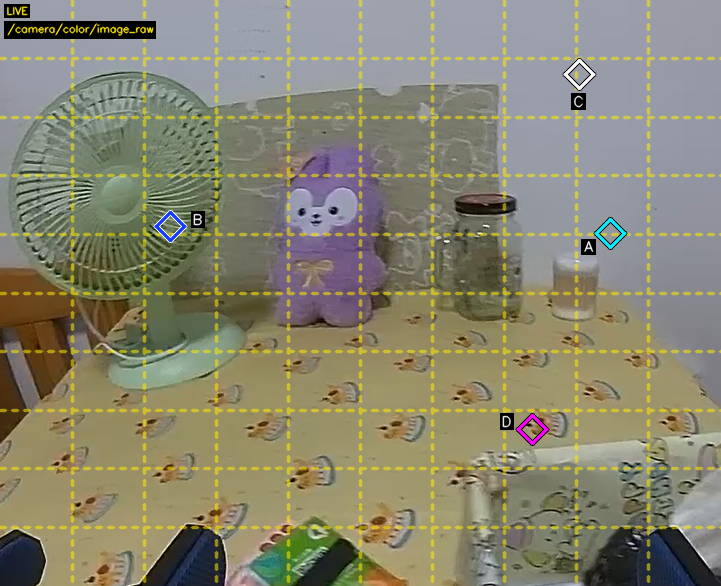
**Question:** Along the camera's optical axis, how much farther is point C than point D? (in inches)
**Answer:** roughly 8.9in

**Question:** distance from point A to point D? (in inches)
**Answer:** roughly 16.0in

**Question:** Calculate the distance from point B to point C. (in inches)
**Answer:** roughly 20.8in

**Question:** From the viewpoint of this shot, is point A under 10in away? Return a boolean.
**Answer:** false

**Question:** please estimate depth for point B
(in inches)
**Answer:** roughly 19.3in

